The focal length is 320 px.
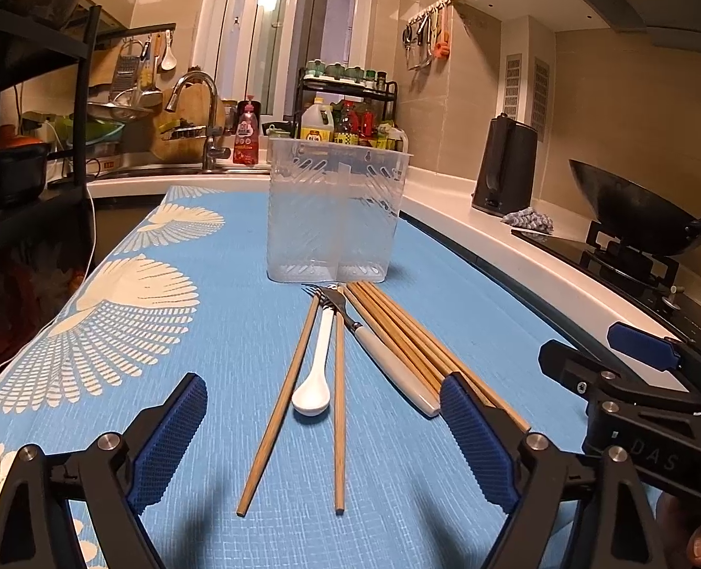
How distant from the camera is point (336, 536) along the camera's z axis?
0.112 meters

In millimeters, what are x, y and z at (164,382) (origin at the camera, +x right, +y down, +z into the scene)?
(-124, 66, 183)

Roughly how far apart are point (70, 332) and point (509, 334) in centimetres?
41.8

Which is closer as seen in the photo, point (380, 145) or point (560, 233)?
point (560, 233)

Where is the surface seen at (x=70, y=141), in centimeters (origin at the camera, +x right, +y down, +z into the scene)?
(-101.5, -54.0, 75.6)

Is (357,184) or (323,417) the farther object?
(357,184)

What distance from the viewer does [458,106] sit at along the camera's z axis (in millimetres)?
907

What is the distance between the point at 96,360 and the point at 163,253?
0.716 feet

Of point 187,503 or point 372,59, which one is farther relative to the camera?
point 372,59

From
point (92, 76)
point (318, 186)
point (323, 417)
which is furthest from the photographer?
point (92, 76)

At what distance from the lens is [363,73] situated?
110.2 centimetres

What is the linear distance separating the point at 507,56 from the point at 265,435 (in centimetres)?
126.2

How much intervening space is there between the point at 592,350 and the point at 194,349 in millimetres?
398

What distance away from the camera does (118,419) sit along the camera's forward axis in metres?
0.143

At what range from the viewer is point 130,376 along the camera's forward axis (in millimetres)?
178

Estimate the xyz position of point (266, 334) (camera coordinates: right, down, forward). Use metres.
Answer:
(-0.069, 0.041, 0.257)

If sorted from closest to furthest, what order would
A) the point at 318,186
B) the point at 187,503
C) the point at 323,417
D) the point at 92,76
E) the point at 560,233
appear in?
1. the point at 187,503
2. the point at 323,417
3. the point at 318,186
4. the point at 560,233
5. the point at 92,76

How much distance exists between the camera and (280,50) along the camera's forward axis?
1.140m

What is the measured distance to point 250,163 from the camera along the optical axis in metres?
1.165

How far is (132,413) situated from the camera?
151mm

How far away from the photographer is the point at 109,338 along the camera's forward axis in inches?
7.99

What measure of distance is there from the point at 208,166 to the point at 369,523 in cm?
122.7

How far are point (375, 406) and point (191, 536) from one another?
136 millimetres
